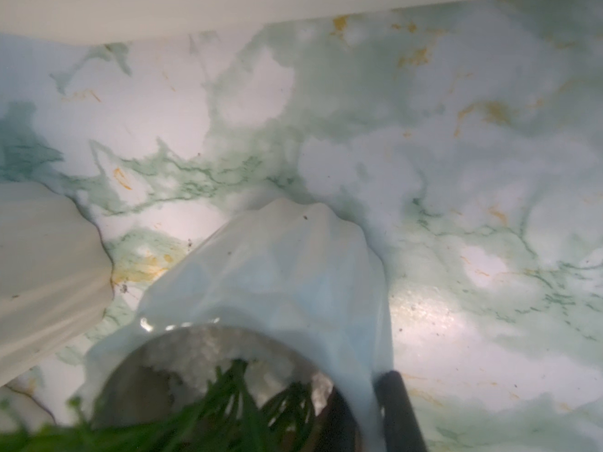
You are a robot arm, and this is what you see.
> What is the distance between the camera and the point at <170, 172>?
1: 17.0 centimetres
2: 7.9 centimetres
1
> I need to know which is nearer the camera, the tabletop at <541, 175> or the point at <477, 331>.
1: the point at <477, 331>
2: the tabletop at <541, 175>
2
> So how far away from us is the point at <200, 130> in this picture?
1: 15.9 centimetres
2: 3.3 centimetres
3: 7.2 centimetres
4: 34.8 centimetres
1
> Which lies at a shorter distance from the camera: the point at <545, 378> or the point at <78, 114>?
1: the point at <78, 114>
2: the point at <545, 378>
2
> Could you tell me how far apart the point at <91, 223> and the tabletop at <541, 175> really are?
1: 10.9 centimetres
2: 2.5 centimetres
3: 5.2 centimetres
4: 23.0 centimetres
4
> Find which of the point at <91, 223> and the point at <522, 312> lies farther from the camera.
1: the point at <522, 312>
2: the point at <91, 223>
2
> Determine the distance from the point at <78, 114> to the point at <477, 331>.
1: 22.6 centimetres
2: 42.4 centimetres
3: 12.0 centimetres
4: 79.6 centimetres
1
